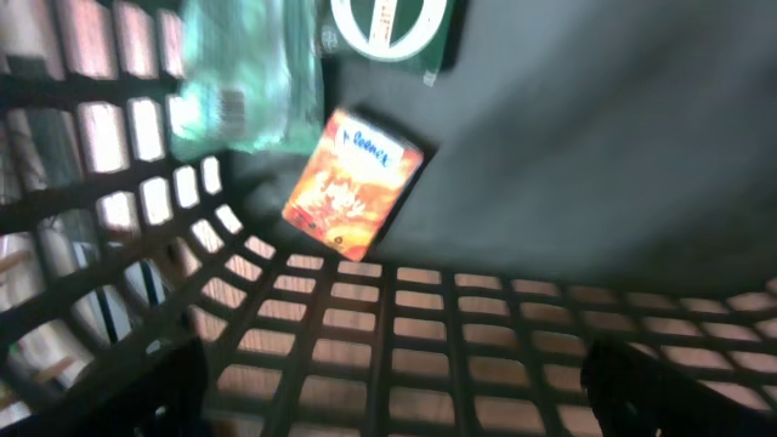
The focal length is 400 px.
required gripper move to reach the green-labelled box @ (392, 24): right: 0.0 inches, up: 2.9 inches, forward: 5.6 inches
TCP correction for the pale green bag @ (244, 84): left: 2.7 inches, up: 1.9 inches
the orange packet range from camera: 8.5 inches
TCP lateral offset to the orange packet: left: 0.8 inches
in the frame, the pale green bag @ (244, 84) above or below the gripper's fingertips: above
